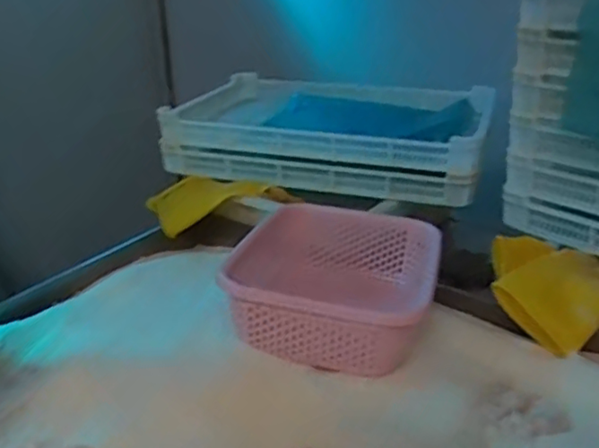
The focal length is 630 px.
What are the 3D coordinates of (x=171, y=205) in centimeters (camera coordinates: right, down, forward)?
(-24.2, -3.5, 118.8)

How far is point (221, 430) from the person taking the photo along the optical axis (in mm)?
642

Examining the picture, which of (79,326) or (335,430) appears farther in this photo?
(79,326)

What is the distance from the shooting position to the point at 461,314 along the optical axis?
91.3 centimetres

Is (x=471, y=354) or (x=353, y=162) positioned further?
(x=353, y=162)

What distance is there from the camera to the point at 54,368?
0.80 m

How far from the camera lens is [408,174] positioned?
1071mm

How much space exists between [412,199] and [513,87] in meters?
0.27

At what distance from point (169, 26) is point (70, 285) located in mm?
1792

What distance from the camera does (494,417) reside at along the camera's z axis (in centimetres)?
66.9

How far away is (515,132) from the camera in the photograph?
0.91m

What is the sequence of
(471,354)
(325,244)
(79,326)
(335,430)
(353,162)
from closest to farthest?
(335,430) → (471,354) → (79,326) → (325,244) → (353,162)

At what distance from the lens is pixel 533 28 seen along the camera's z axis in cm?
88.7

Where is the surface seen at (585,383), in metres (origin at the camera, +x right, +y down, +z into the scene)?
(0.322, 0.179, 0.708)

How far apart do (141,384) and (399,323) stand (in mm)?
304

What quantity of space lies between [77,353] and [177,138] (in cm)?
50.4

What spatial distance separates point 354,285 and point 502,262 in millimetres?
243

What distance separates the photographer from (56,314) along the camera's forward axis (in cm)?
91.0

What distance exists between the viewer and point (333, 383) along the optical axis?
0.70 metres

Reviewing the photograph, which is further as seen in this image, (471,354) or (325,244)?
(325,244)

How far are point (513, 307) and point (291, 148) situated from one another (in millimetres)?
498

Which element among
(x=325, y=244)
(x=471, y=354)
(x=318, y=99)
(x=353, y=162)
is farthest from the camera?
(x=318, y=99)

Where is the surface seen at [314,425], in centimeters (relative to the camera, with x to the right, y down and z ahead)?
(1.5, 21.0, 65.7)
